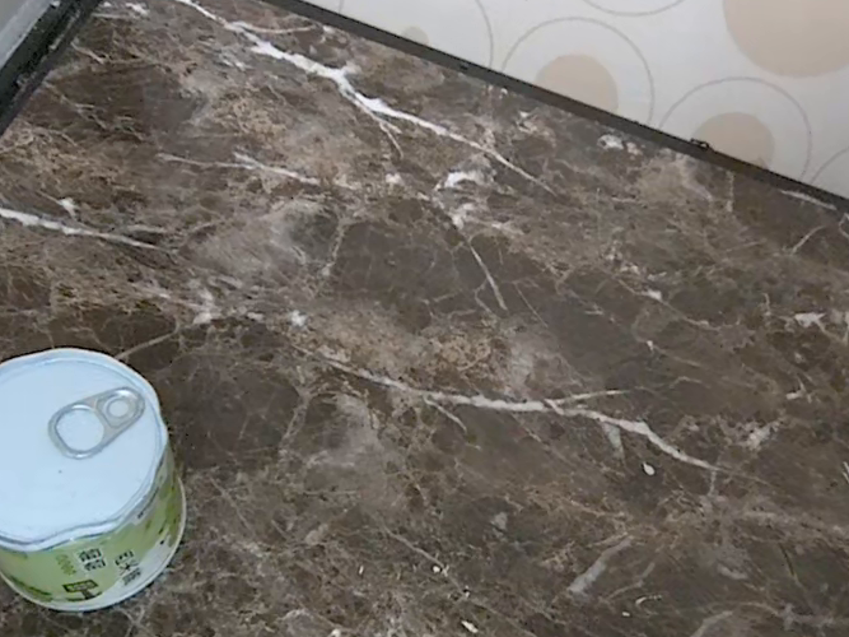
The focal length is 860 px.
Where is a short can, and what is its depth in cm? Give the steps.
Pixel: (59, 486)
Endpoints: (24, 356), (91, 608)
Span in the image = sqrt((91 - 24)**2 + (608 - 356)**2) = 261 px
True span ~ 9.2 cm
Distance = focal length * true span / span in the image = 860 * 9.2 / 261 = 30.3 cm
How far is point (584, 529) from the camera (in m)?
0.406
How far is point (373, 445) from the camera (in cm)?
40.2
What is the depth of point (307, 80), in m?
0.501
